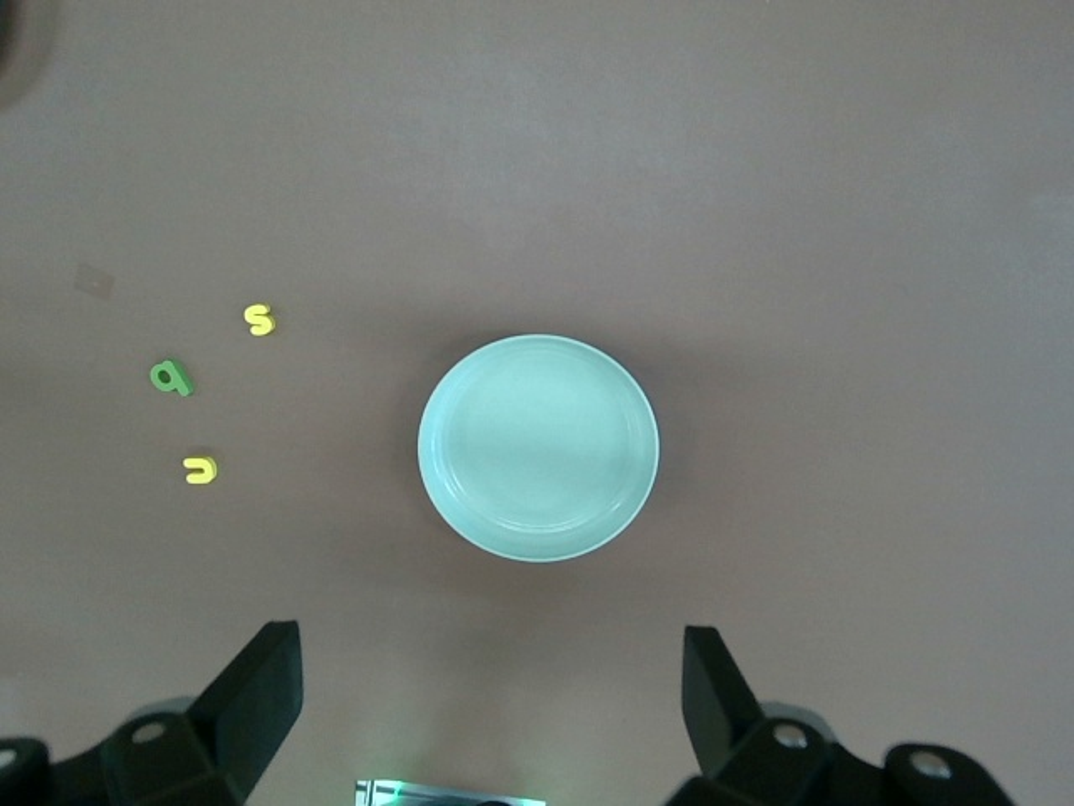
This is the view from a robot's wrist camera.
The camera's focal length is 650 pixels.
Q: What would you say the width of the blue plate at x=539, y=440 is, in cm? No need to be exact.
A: 20 cm
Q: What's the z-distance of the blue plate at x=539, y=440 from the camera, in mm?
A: 554 mm
